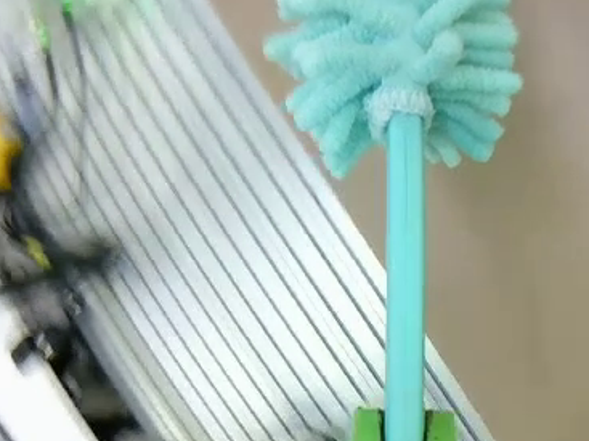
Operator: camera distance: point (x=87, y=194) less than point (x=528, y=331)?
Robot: No.
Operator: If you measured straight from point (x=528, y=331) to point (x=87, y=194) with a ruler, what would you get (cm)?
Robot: 57.3 centimetres.
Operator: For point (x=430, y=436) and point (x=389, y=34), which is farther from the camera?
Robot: Point (x=389, y=34).
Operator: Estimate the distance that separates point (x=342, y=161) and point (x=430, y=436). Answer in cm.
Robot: 8.3 centimetres.
